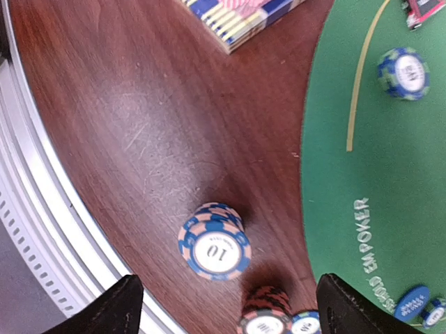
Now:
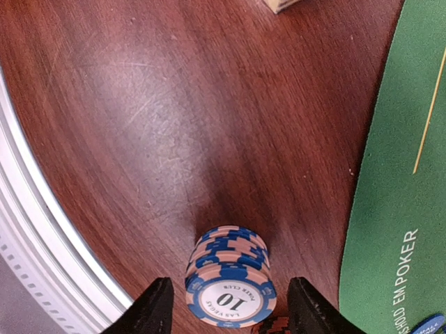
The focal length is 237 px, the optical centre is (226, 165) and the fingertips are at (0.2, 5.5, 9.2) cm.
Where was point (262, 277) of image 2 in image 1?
[235, 228]
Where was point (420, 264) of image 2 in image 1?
[382, 231]
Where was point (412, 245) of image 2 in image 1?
[366, 212]
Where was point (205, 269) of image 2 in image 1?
[195, 227]
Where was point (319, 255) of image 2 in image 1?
[283, 223]
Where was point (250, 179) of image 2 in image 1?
[222, 165]
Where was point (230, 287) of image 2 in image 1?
[214, 238]
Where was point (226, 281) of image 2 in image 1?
[210, 233]
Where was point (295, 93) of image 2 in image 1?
[246, 104]
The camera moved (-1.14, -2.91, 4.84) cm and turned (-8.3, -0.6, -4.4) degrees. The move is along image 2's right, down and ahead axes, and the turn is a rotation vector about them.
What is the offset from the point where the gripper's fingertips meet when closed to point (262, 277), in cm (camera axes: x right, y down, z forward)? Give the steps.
Same point in image 1: (235, 228)
Lens distortion: too large to triangulate
Estimated depth ≈ 8.7 cm
Right of the camera ≈ 1.4 cm
Down from the camera ≈ 4.5 cm
Offset = (right, down, depth) − fingertips = (1.4, 4.5, 8.7) − (0.2, 5.5, 9.2) = (1.2, -1.0, -0.5) cm
Would closing now pinch that exact spot? maybe
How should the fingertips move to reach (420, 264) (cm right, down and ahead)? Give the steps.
Same point in image 1: (382, 231)
Lens distortion: too large to triangulate
Estimated depth ≈ 11.6 cm
Right of the camera ≈ 13.6 cm
Down from the camera ≈ 7.0 cm
Offset = (right, down, depth) − fingertips = (13.6, 7.0, 11.6) − (0.2, 5.5, 9.2) = (13.4, 1.5, 2.4) cm
Would closing now pinch that exact spot? no
